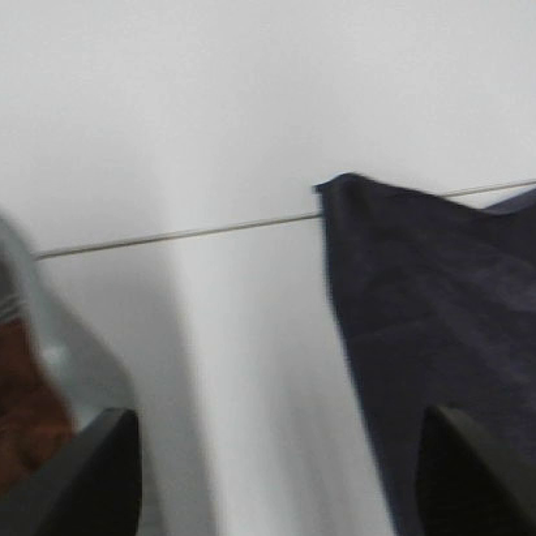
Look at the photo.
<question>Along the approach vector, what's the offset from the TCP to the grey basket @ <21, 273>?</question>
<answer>0.098 m.</answer>
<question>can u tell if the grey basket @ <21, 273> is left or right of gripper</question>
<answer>Left.</answer>
